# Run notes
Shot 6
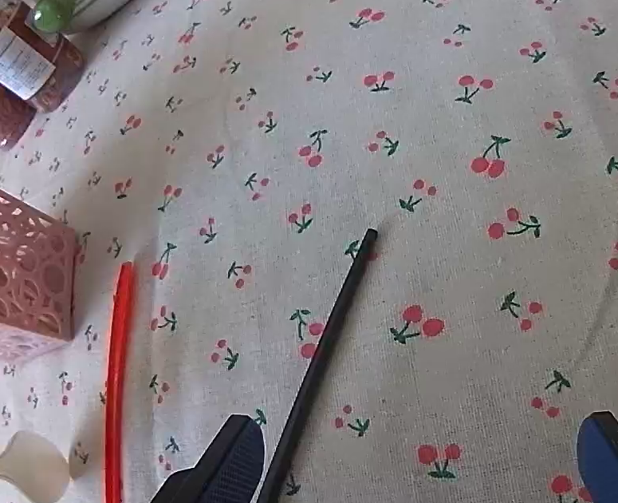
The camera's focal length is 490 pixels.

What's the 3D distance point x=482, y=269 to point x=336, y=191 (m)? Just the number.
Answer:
0.067
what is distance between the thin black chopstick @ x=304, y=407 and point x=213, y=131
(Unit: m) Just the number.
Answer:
0.144
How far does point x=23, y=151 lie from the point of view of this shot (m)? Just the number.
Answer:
0.347
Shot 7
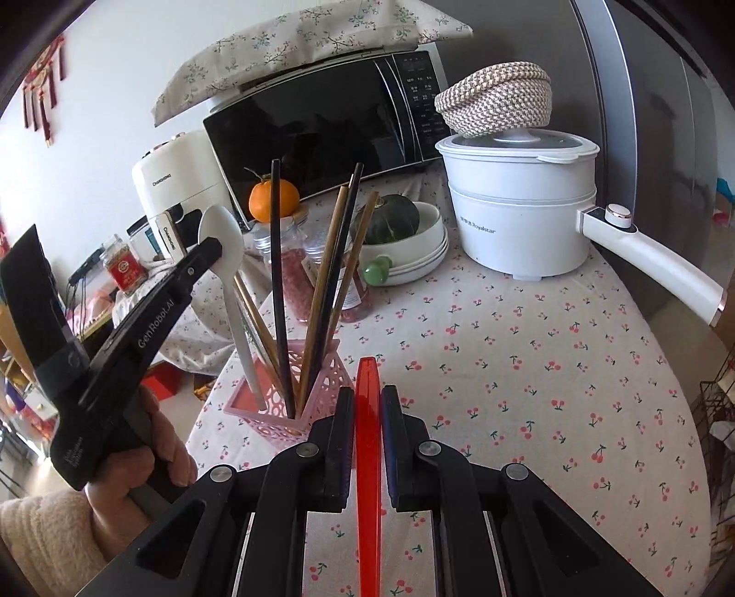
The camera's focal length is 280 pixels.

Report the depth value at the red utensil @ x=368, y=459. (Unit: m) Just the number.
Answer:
0.106
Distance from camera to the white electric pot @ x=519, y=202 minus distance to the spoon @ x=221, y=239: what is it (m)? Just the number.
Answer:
0.084
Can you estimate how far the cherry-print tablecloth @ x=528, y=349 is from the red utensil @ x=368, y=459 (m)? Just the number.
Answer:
0.236
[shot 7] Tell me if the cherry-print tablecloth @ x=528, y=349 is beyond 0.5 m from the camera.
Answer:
no
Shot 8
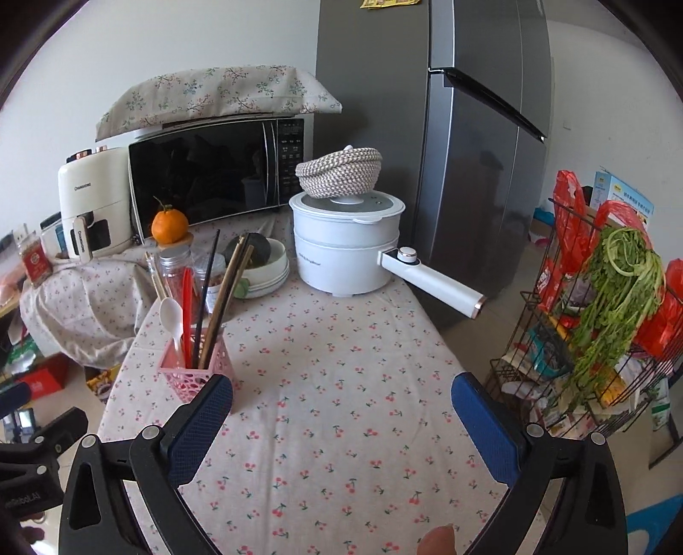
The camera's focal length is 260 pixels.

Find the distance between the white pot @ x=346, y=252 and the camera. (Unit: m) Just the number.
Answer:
0.468
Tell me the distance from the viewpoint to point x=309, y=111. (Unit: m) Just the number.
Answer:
0.520
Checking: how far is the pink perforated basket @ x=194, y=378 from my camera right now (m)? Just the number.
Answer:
0.259
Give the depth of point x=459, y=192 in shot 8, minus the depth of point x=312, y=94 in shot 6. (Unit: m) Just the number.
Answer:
0.337
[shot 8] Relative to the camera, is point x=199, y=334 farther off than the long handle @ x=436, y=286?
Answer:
no
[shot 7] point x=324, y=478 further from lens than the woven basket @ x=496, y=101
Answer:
no
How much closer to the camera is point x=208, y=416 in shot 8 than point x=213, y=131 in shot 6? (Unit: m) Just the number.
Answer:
0.158
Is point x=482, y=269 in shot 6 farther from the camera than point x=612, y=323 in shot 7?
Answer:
no
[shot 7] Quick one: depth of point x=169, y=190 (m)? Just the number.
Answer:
0.448
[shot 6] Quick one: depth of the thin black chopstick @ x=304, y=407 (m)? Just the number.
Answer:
0.164
